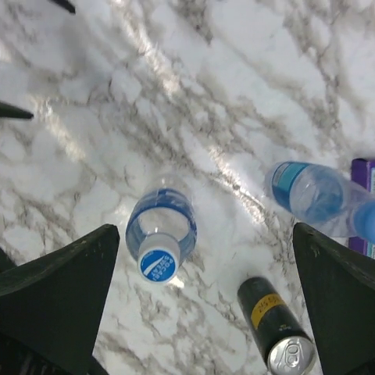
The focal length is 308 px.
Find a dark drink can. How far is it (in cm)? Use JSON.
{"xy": [275, 335], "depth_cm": 32.7}
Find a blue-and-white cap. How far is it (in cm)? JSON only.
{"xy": [158, 264], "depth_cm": 21.9}
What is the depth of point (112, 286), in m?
0.435
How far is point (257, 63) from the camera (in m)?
0.402
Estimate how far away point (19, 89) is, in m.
0.374
